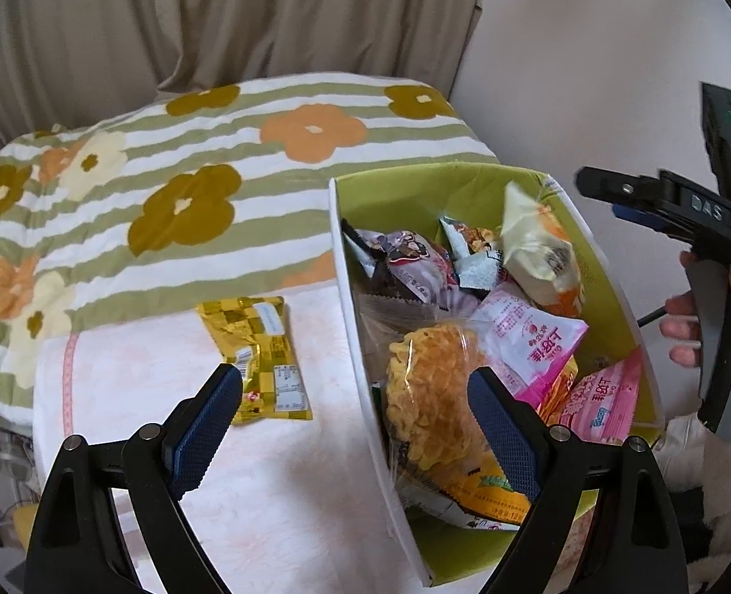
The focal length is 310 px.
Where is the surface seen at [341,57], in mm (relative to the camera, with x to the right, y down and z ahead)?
(-89, -970, 979)

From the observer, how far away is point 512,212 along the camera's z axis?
246 mm

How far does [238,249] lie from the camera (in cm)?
56.3

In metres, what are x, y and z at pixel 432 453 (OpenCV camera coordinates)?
(0.038, 0.087, 0.155)

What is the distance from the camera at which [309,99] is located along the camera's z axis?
814 mm

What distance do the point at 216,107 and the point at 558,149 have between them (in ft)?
3.479

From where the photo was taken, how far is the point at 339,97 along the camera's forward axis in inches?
32.97

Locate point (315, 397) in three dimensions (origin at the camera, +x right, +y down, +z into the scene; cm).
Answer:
(-4.7, 9.6, 28.2)

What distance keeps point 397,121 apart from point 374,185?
0.714 meters

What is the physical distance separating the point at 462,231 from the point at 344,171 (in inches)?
18.72

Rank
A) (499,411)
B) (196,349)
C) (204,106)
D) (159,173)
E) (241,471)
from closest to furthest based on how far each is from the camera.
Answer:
1. (499,411)
2. (241,471)
3. (196,349)
4. (159,173)
5. (204,106)

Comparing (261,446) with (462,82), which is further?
(462,82)

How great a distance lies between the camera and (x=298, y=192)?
65.2 centimetres

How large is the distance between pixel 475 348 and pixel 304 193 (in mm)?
567

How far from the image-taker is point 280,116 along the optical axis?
76.5 centimetres

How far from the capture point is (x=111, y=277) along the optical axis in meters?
0.469

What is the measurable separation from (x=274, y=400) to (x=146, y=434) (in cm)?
19.3

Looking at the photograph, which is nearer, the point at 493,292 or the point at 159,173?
the point at 493,292

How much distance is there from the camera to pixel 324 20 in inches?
31.51

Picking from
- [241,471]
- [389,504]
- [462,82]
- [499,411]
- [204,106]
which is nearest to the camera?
[499,411]

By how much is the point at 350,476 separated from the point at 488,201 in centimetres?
31.0

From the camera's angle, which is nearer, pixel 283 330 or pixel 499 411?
pixel 499 411

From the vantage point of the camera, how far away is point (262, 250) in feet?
1.862
